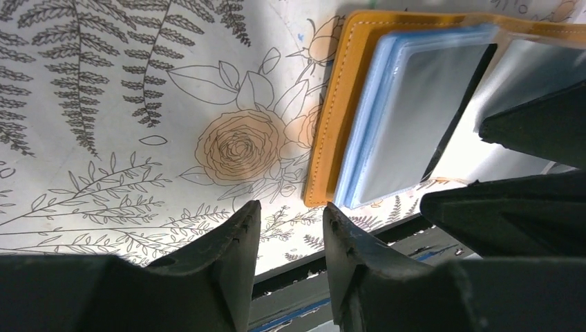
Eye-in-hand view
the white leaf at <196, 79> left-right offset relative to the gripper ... left 3.2 centimetres
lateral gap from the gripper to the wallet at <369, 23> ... right 3.0 centimetres
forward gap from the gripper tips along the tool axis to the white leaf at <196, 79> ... 0.9 centimetres
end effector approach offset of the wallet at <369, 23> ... 3.0 centimetres
